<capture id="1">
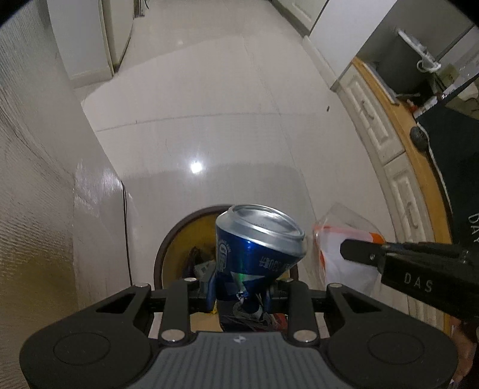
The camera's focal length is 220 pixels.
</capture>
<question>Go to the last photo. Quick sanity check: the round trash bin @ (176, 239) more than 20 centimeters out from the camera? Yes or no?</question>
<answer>yes</answer>
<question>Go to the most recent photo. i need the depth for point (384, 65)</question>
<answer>65.1 centimeters</answer>
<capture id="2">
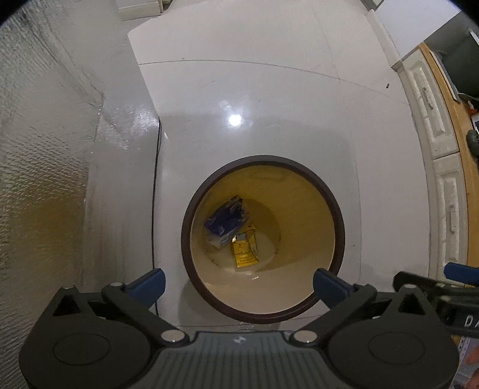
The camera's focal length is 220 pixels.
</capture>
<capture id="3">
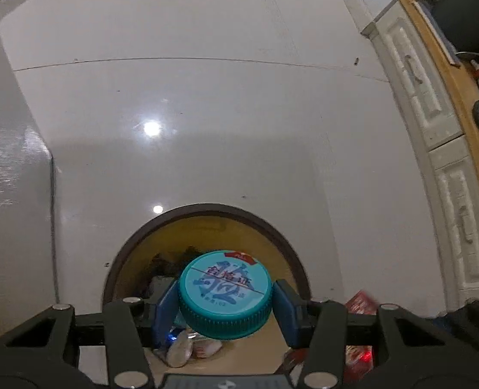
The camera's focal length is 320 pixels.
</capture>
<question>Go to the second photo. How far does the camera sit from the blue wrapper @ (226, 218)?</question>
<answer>50.3 centimeters</answer>
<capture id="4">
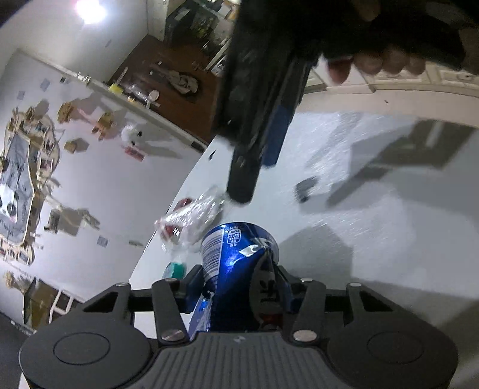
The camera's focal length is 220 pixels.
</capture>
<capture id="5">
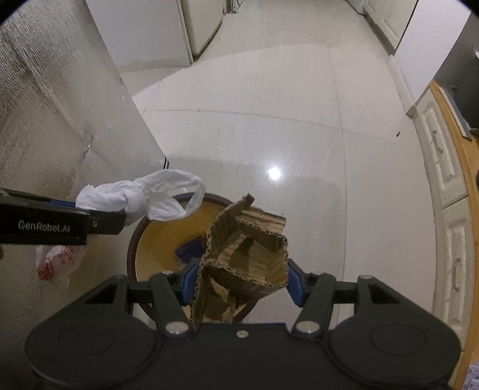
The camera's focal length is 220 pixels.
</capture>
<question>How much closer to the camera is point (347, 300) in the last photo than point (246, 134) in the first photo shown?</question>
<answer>66.1 centimeters</answer>
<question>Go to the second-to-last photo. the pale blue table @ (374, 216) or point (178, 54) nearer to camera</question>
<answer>the pale blue table @ (374, 216)</answer>
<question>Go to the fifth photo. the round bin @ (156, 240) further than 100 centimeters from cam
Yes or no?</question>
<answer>no</answer>
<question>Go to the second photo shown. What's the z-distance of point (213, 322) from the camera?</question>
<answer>51.1 centimeters</answer>
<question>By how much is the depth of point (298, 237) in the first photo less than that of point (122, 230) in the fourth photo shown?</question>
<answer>94.1 centimeters</answer>
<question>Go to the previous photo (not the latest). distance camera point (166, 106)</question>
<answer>260.6 centimeters</answer>
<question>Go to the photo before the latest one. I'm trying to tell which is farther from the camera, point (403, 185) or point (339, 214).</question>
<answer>point (339, 214)</answer>
